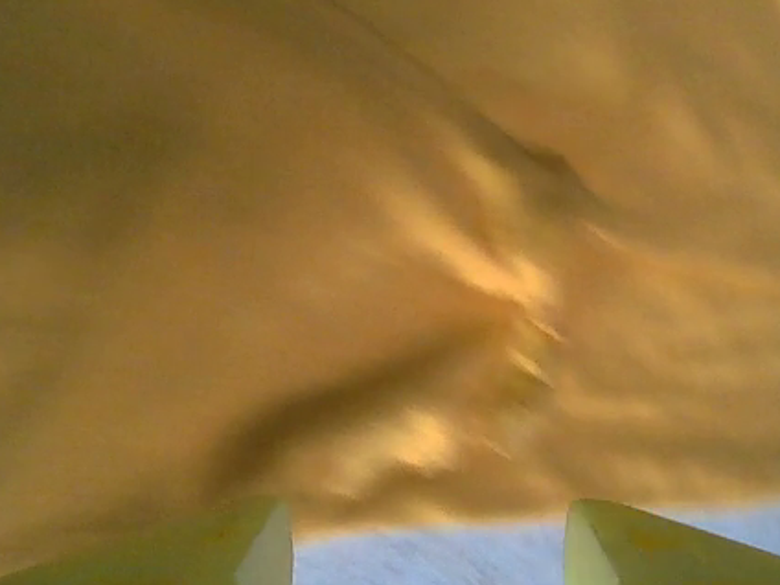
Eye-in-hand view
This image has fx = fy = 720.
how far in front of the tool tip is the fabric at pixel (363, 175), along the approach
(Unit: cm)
About 8.6 cm along the axis.

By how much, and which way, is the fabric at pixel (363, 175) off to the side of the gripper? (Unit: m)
Something like 0.015 m to the left.

